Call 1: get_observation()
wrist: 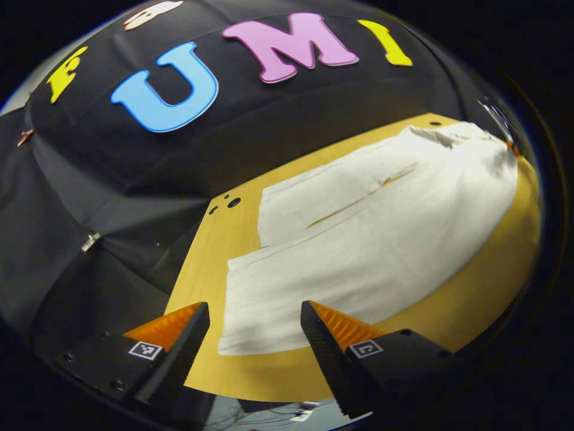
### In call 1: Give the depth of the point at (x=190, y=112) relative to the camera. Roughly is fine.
0.44m

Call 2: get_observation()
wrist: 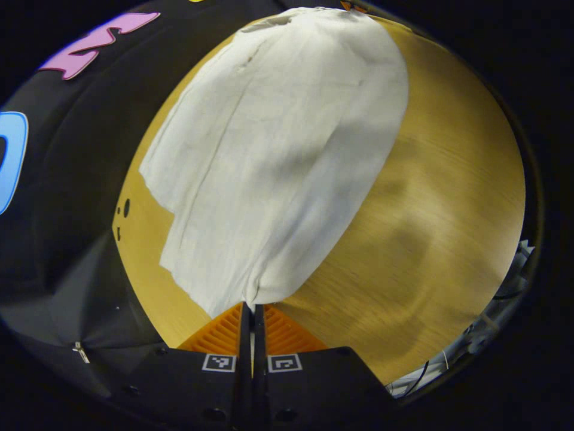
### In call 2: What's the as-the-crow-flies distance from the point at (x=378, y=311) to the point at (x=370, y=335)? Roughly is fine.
0.02m

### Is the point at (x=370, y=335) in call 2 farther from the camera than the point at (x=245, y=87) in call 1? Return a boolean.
false

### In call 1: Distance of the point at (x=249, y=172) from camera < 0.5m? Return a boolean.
false

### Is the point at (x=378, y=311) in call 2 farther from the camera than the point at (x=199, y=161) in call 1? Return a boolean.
false

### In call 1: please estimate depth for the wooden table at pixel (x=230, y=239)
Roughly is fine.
0.48m

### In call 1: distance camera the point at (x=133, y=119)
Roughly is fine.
0.39m

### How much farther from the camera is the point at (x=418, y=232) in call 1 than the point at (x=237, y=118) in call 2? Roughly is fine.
0.05m

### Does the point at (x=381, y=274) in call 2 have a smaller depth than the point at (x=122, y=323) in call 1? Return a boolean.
true

